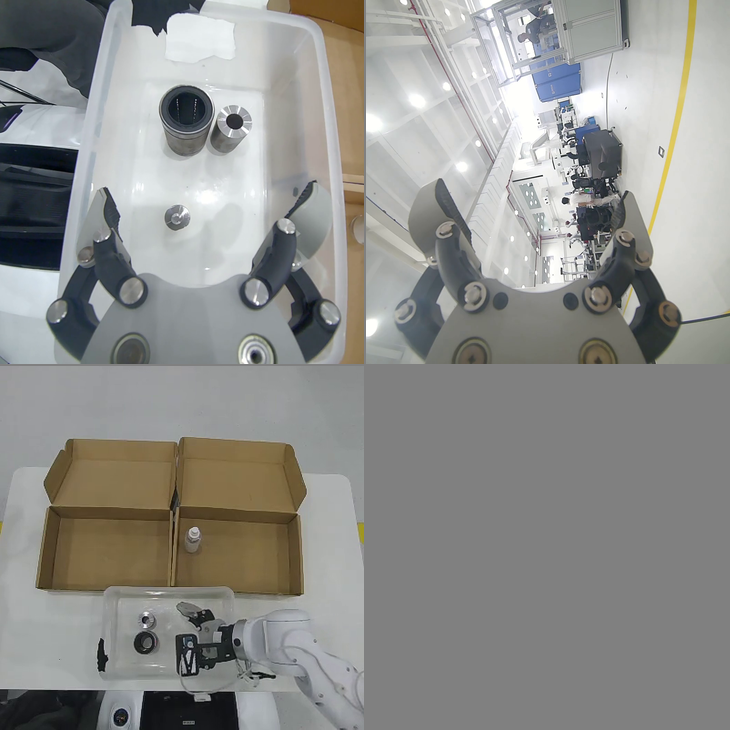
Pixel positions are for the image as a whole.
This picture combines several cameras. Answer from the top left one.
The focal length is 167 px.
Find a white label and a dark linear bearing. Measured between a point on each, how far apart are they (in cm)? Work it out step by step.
White label: at (199, 39), depth: about 17.2 cm
Dark linear bearing: at (186, 118), depth: about 18.5 cm
Gap in the image plane: about 8.2 cm
Depth gap = 18.5 - 17.2 = 1.3 cm
Distance = sqrt(gap in the image plane^2 + depth gap^2) = sqrt(8.2^2 + 1.3^2) = 8.3 cm
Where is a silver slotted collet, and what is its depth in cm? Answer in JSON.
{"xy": [230, 128], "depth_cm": 17.5}
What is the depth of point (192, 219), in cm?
20.7
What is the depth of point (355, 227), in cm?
21.1
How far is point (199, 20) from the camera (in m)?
0.152
